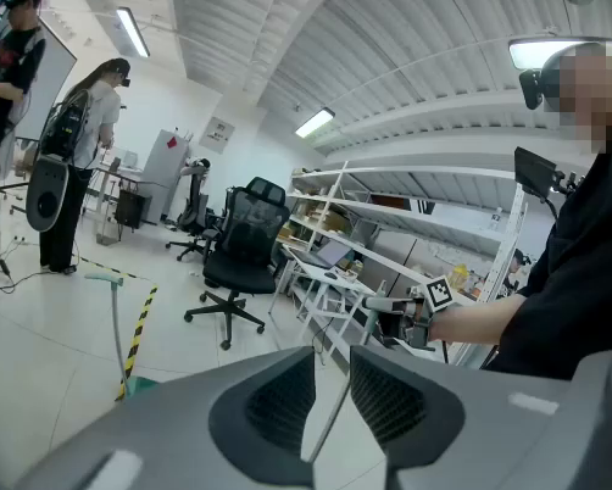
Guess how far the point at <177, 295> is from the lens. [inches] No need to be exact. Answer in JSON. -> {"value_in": 60}
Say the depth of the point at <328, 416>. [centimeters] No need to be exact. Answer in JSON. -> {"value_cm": 91}
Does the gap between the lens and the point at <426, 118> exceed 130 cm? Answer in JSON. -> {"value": true}
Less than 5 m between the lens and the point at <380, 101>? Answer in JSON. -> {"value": true}
